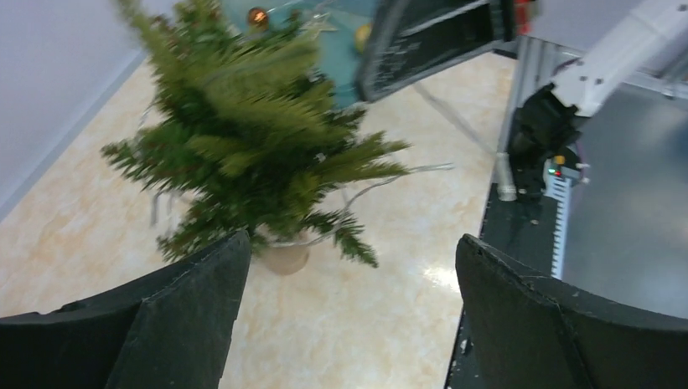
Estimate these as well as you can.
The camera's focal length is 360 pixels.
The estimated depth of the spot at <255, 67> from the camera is 0.183 m.
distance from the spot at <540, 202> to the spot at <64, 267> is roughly 0.748 m
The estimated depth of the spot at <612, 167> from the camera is 0.633 m.
